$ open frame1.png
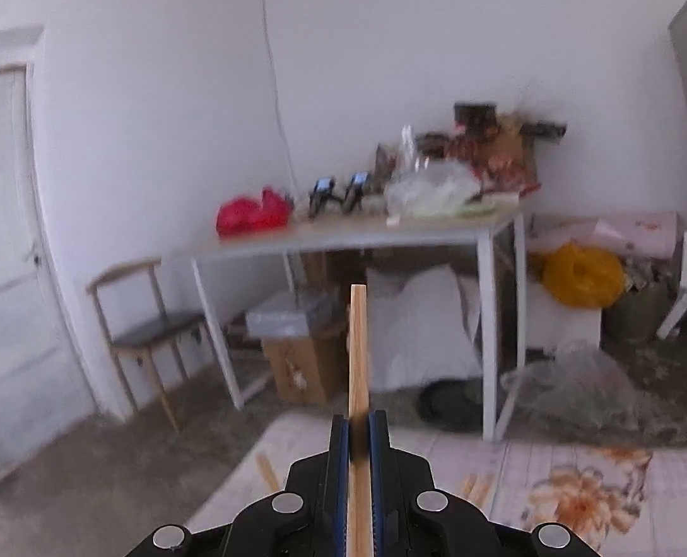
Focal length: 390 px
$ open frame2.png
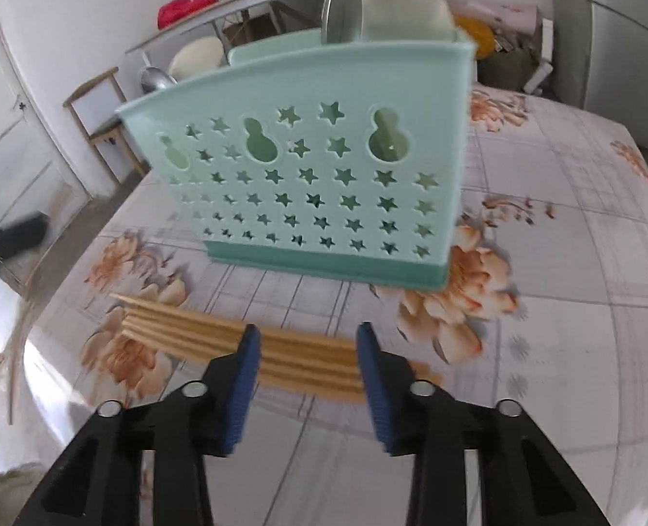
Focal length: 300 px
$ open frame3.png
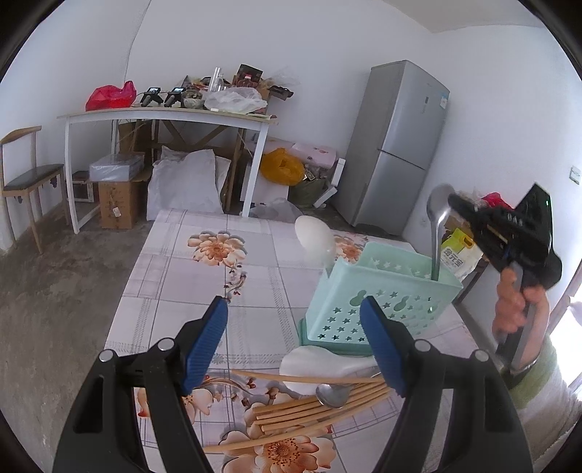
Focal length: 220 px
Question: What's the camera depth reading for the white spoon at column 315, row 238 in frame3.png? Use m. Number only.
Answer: 0.24

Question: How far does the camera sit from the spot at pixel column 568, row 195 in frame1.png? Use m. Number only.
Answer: 1.73

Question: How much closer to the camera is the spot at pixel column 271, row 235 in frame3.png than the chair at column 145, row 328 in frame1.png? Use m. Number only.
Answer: 1.15

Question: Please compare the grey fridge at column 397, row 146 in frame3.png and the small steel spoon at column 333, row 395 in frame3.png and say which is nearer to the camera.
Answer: small steel spoon

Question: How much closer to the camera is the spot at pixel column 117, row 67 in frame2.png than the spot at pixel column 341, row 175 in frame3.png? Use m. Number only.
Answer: 0.92

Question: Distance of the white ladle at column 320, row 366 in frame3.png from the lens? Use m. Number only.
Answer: 0.24

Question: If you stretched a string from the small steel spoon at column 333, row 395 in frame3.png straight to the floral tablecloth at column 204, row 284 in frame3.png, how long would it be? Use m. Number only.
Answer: 0.24

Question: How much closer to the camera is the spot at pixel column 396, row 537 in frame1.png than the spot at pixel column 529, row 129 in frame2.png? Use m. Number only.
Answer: 0.21

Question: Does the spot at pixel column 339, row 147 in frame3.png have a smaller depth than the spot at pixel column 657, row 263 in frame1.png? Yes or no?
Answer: no

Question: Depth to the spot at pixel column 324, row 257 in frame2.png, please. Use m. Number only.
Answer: 0.19

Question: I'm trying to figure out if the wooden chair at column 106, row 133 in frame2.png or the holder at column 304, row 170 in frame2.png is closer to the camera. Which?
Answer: holder

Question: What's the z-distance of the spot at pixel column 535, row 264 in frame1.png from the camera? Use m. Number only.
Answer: 1.59

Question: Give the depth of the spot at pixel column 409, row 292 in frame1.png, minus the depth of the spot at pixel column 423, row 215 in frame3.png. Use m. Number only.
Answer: -0.32

